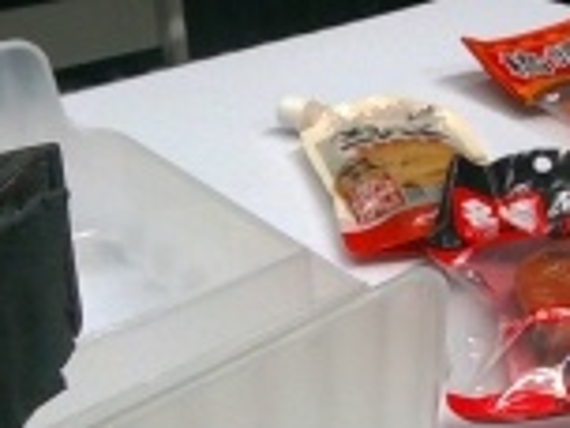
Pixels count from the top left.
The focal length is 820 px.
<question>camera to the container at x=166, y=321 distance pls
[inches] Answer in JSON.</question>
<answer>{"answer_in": 8.7}</answer>
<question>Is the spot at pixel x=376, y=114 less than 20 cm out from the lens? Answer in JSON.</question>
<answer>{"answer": false}</answer>
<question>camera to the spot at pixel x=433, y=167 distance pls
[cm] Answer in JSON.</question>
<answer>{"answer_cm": 38.2}</answer>
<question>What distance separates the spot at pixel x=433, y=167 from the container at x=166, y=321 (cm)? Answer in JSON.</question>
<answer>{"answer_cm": 19.6}</answer>
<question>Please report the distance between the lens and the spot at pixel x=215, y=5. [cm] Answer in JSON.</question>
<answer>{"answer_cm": 254.7}</answer>
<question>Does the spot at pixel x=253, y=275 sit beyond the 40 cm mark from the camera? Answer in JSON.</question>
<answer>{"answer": false}</answer>
